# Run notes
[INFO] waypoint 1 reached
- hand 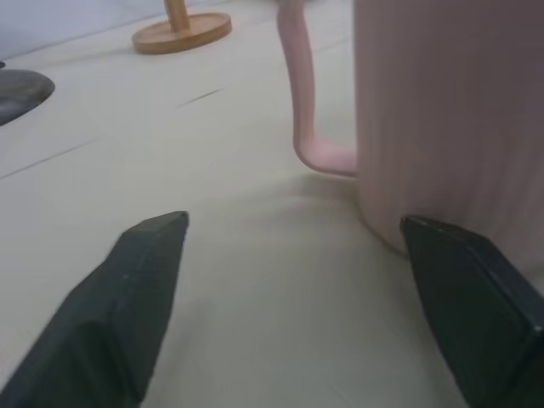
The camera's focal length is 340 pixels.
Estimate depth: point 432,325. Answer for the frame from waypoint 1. The estimated depth of point 432,325 from the camera is 8.0 centimetres.
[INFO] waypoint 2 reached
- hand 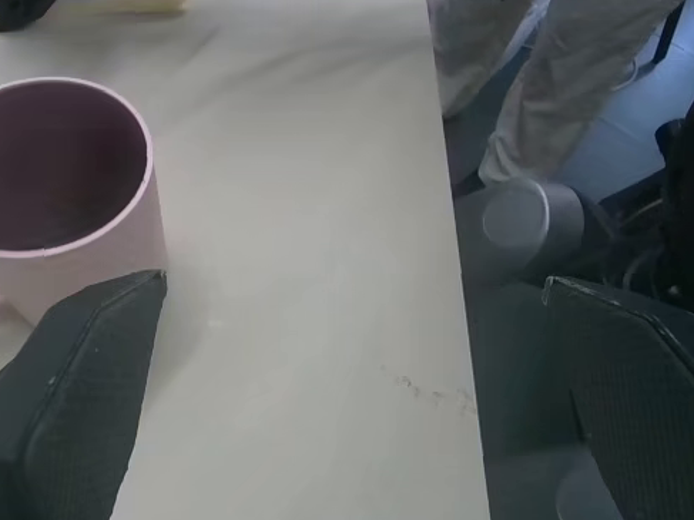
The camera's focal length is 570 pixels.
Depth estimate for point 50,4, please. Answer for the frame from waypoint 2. The depth of point 50,4 is 34.6 centimetres.
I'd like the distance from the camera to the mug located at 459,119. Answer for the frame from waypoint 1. The camera's distance to the mug located at 459,119 comes out to 7.4 centimetres.
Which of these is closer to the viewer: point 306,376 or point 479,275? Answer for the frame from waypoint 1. Of point 306,376 and point 479,275, the lower depth value goes to point 479,275.
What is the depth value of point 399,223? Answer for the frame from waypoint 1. The z-distance from the camera to point 399,223 is 10.3 centimetres.
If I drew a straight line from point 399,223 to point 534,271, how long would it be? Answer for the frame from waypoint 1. The direct distance between point 399,223 and point 534,271 works out to 4.0 centimetres.
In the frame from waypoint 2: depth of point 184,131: From where the picture was taken, point 184,131 is about 33.1 centimetres away.
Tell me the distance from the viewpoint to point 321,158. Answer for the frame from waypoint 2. Point 321,158 sits 33.6 centimetres from the camera.
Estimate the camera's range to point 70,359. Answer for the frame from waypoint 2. The photo places point 70,359 at a depth of 6.5 centimetres.
